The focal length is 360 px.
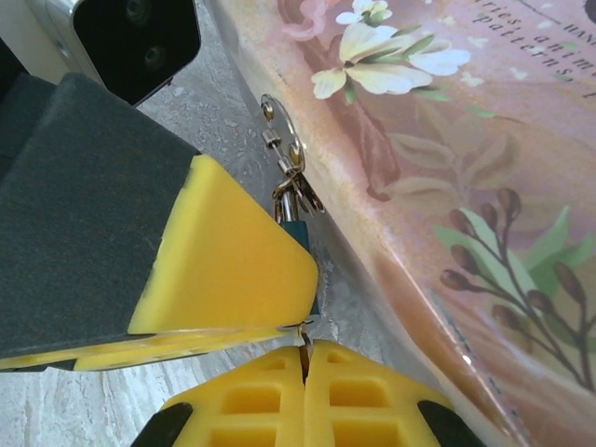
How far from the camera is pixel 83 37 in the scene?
10.0cm

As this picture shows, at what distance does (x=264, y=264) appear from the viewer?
7.6cm

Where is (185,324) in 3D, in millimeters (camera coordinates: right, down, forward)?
(-19, 17, 61)

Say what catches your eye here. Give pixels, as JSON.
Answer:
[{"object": "padlock", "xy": [296, 225]}, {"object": "thin metal key", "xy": [303, 336]}]

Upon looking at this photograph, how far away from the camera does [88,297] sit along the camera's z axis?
5.7cm

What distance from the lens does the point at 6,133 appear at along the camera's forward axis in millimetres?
64

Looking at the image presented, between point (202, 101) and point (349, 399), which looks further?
point (202, 101)

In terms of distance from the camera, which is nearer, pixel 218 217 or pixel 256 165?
pixel 218 217

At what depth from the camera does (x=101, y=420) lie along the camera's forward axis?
20.1cm

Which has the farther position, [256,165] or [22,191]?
[256,165]

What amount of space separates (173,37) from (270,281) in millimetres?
101

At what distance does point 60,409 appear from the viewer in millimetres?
215

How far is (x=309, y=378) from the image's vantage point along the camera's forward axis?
0.07 metres

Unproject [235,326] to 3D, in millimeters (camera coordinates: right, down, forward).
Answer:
(-12, 19, 69)

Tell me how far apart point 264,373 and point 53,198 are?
0.05 meters

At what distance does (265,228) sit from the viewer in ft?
0.25

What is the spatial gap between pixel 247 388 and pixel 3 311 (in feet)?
0.14
